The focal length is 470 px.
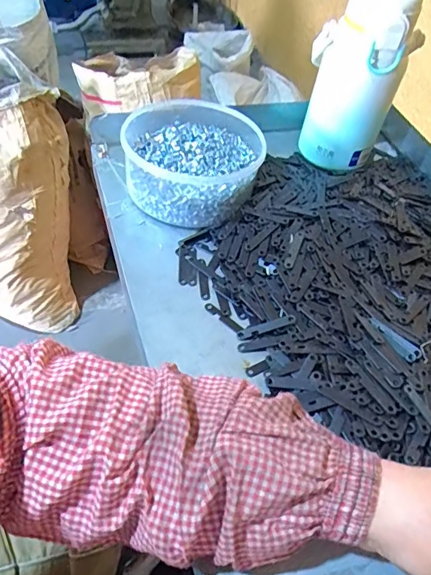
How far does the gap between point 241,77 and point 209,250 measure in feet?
6.411

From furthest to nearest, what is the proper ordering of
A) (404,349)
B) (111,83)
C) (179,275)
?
(111,83), (179,275), (404,349)

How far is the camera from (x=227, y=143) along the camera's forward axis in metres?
0.532

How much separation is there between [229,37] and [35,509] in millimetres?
2253

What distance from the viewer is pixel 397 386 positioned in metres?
0.365

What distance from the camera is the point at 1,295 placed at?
4.125ft

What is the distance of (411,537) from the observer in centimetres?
24.7

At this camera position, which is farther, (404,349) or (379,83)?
(379,83)

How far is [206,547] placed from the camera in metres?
0.264

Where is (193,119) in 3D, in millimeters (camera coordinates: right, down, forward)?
(-26, -195, 552)

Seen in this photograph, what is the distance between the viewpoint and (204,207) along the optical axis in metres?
0.483

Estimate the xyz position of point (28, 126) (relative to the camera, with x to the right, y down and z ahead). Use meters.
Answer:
(-0.443, -0.380, 1.110)

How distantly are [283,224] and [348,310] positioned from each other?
12.3cm

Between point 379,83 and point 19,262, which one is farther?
point 19,262

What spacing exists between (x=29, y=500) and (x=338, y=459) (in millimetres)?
176

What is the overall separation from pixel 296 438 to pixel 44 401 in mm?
145

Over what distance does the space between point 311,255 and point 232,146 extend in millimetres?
161

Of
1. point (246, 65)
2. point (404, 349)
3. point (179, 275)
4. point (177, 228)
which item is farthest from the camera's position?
point (246, 65)

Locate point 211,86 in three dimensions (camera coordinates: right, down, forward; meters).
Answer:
(-0.017, -0.908, 2.141)

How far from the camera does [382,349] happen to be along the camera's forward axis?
38.7 centimetres

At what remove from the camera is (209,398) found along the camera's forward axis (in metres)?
0.298

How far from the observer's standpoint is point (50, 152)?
113.4cm

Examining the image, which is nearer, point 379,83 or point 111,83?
point 379,83
